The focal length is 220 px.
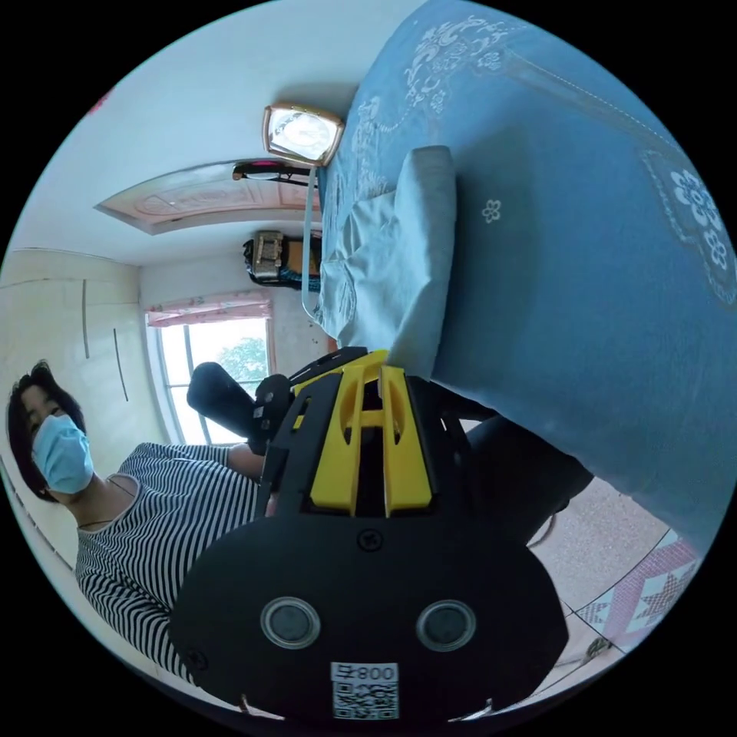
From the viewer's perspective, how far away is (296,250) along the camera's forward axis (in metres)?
2.962

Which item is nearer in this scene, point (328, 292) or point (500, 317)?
point (500, 317)

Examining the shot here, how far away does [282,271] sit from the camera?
9.837ft

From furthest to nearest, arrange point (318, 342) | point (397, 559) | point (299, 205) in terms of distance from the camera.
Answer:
point (318, 342), point (299, 205), point (397, 559)

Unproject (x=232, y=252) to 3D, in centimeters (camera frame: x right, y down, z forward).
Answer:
(-267.9, -233.6, 324.3)

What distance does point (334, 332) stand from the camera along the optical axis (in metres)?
0.908

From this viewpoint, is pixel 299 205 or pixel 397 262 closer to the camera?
pixel 397 262

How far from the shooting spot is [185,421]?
413.6cm

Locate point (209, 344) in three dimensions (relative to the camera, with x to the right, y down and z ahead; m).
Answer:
(-3.439, -0.638, 3.813)

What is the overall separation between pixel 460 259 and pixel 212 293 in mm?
4703

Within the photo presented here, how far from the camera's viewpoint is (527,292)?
17.3cm

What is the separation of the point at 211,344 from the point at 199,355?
0.419 m

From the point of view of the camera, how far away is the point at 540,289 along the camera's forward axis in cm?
16.1

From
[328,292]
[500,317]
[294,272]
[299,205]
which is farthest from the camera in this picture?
[294,272]

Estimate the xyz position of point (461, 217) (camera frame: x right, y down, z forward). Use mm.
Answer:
(119, -210, 231)

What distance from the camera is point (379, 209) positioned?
16.82 inches

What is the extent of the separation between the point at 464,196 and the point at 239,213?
330.0 cm

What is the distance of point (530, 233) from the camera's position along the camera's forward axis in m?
0.155

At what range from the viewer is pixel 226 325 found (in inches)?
149.77

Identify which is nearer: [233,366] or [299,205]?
[299,205]

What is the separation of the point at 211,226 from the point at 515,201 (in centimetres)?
359.5

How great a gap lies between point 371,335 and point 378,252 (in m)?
0.189

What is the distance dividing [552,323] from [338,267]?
83.7 centimetres
